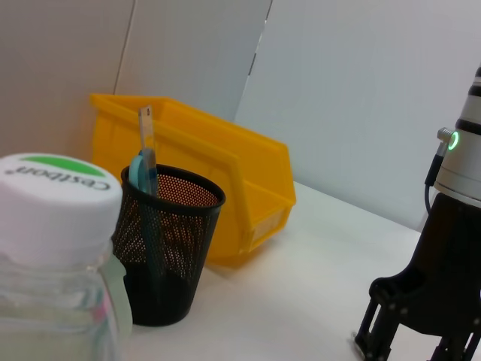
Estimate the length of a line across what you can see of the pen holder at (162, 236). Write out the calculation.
True size ≈ 12.9 cm
Edges: (154, 326), (175, 168)
Size in the image = √((175 - 154)² + (326 - 168)²) = 159 px
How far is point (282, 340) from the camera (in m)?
0.386
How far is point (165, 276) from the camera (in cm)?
34.1
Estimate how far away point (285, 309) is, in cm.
43.4
